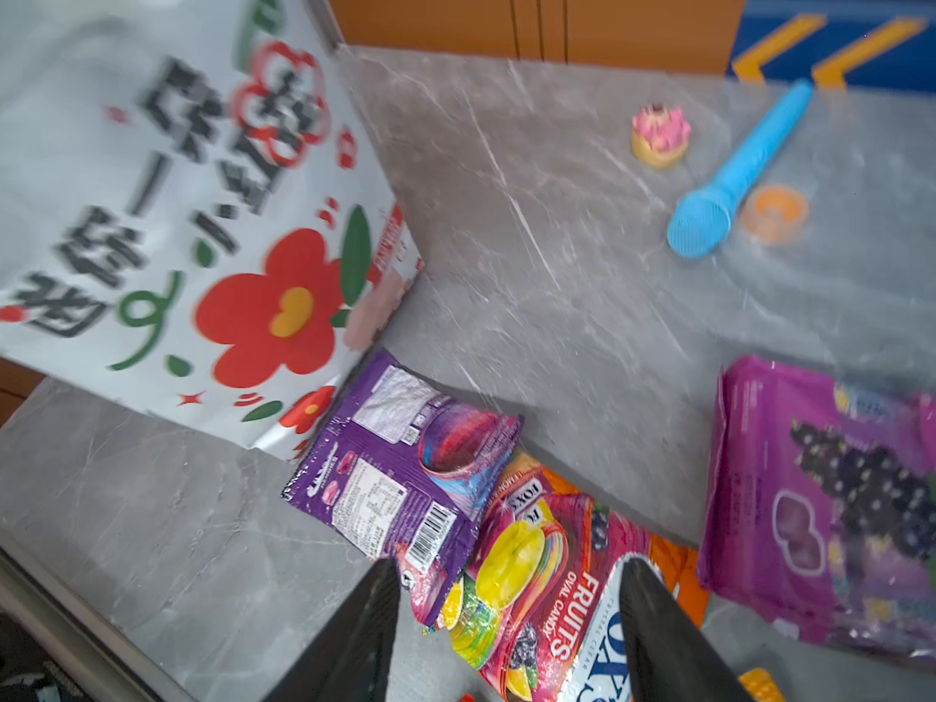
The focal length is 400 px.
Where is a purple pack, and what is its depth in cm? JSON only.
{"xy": [887, 537], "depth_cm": 21.1}
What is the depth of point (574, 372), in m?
0.343
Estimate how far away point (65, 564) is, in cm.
34.2
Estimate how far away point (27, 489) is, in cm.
38.1
